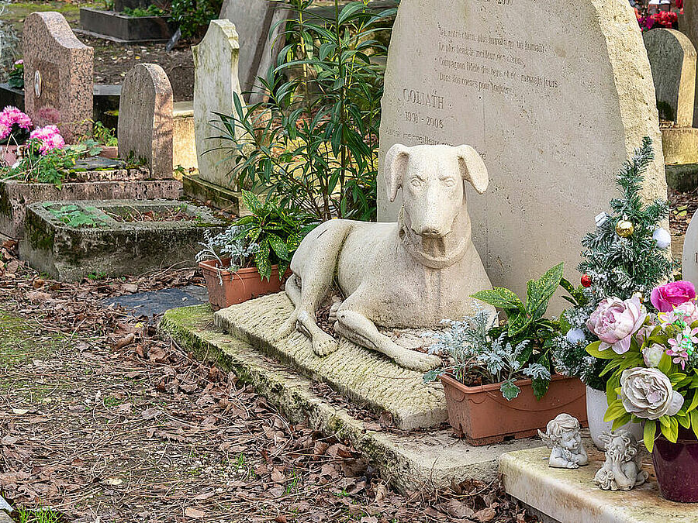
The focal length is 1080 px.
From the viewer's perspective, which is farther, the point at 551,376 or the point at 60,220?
the point at 60,220

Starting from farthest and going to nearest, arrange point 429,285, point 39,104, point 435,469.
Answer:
point 39,104 → point 429,285 → point 435,469

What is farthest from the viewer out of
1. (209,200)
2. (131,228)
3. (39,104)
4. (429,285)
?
(39,104)

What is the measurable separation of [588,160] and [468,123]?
0.93m

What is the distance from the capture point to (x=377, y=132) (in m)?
6.63

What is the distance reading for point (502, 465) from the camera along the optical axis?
3914mm

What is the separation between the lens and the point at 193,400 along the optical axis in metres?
5.27

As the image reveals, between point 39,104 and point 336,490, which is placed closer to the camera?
point 336,490

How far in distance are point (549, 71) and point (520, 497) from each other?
6.08 feet

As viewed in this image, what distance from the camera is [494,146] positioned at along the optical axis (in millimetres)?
5037

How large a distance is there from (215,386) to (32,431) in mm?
909

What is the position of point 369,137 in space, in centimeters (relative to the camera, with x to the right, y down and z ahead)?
(13, -80, 693)

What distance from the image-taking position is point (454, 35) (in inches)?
209

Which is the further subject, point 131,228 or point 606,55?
point 131,228

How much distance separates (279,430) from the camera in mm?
4796

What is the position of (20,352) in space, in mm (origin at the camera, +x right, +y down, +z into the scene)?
(-1820, 507, 6032)

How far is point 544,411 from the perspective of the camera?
4.19 metres

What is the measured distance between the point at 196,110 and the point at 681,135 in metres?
4.72

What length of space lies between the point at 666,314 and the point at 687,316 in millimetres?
65

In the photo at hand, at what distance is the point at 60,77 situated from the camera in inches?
428

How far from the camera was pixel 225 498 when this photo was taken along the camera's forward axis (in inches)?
167

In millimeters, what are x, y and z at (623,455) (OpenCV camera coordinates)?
(919, 648, 3562)

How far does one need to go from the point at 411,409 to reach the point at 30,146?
5676 mm
